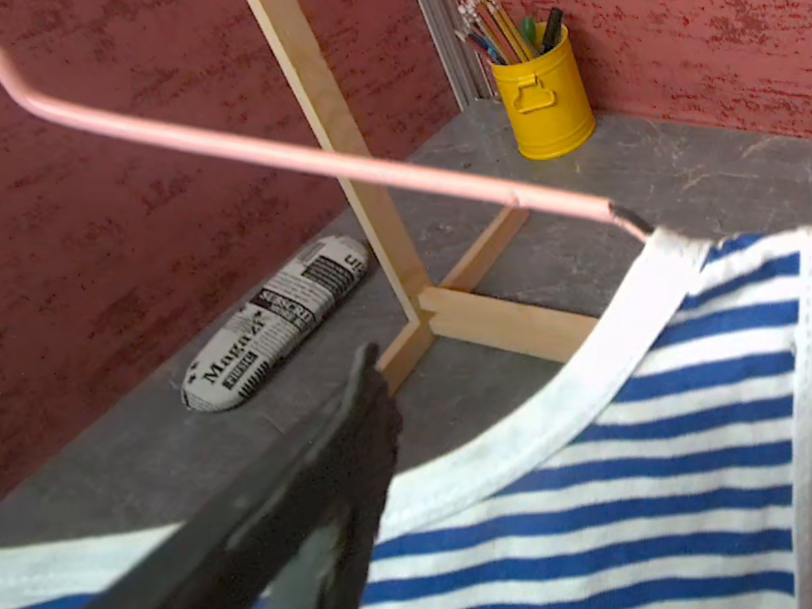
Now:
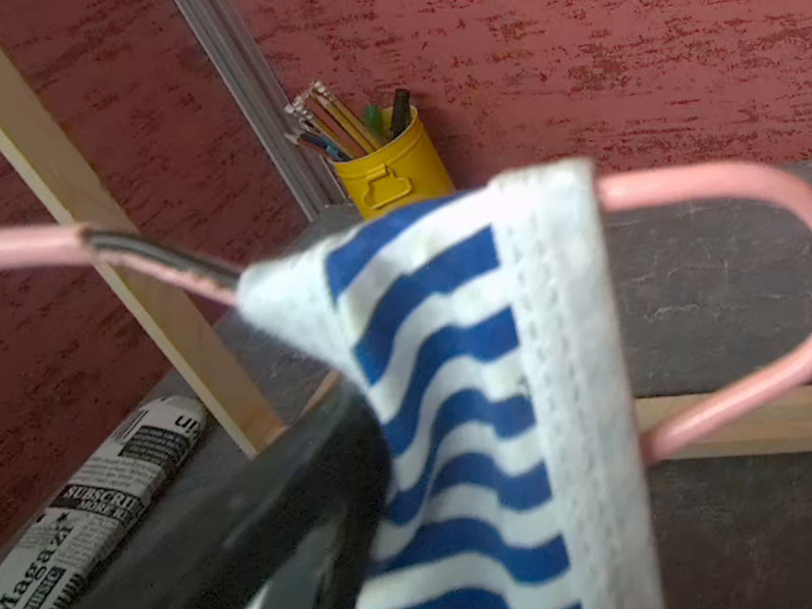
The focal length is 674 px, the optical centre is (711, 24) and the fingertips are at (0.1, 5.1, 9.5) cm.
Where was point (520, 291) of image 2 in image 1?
[805, 294]
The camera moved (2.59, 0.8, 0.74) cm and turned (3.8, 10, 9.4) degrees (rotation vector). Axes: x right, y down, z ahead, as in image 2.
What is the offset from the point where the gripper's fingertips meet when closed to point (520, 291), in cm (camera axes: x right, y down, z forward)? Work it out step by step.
In image 1: (805, 294)
Lens distortion: small
Without the rotation = (805, 294) rotated by (-3.8, -10, -9.4) degrees = (735, 333)
Parallax in x = 735 - 520 = 215 px
Pixels from centre = 735 - 711 = 24 px
Depth = (focal length * move right - pixels from centre * move ahead) / parallax = (674 * 2.59 - 24 * 0.74) / 215 = (1745.66 - 17.76) / 215 = 1727.9 / 215 = 8.0 cm
Right of the camera ~ -2.3 cm
Down from the camera ~ 3.0 cm
Offset = (right, down, depth) - fingertips = (-2.3, 3.0, 8.0) - (0.1, 5.1, 9.5) = (-2.4, -2.1, -1.5) cm
Between the fingers? no
